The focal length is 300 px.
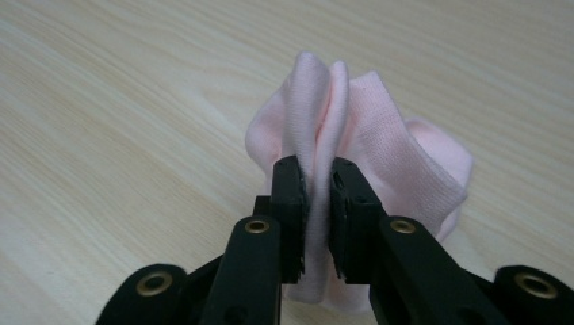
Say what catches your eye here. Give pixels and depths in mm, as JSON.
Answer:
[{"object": "wooden table", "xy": [102, 136], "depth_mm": 178}]

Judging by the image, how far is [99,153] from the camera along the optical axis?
0.173 m

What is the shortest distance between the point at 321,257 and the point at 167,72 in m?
0.169

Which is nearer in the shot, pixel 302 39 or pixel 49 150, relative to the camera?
pixel 49 150

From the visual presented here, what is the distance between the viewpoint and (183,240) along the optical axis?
0.152 meters

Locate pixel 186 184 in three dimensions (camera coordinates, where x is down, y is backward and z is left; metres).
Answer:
(0.013, -0.165, 0.056)

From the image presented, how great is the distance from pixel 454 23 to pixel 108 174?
26.2cm

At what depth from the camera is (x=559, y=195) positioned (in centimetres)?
16.7

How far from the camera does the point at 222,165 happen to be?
0.559 feet

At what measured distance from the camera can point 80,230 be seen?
0.503ft

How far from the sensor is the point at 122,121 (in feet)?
0.597

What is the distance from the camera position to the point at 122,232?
0.154m

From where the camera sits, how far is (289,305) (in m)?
0.141

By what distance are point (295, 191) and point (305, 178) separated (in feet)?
0.055

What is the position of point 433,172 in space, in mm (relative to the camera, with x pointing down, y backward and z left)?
(4, -101, -51)

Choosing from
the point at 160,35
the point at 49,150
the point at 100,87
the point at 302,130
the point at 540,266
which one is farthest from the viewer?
the point at 160,35

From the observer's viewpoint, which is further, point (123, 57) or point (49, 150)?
point (123, 57)

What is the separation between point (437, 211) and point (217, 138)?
124 mm
